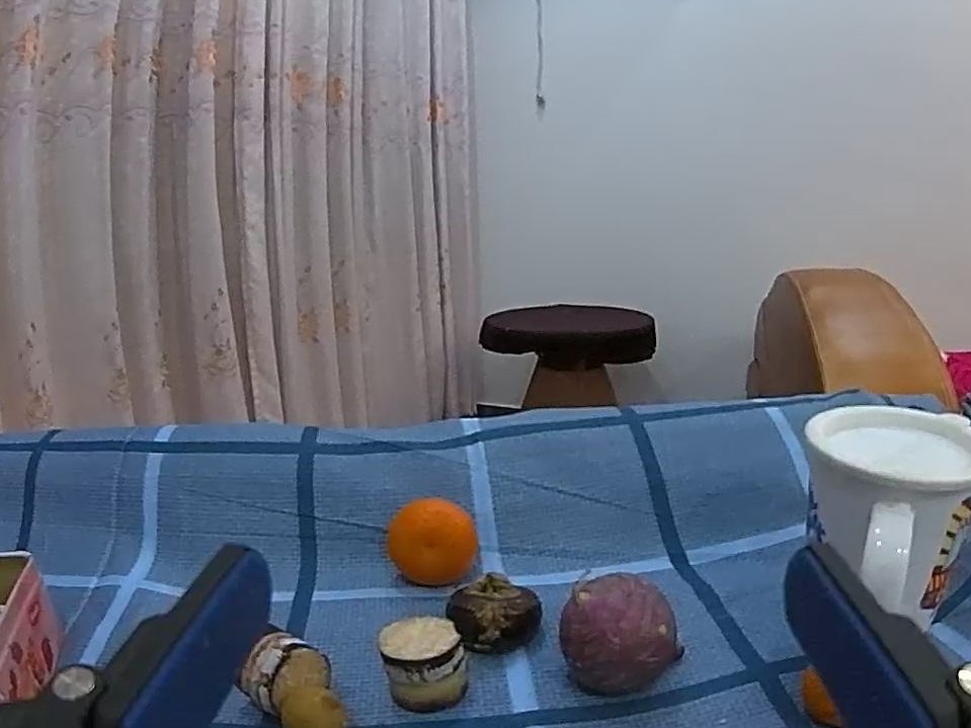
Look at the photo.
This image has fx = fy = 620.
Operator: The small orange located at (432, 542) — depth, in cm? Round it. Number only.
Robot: 31
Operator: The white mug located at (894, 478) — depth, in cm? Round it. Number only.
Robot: 22
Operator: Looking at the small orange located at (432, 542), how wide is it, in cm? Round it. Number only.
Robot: 5
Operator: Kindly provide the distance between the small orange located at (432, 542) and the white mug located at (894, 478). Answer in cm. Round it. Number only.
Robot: 22
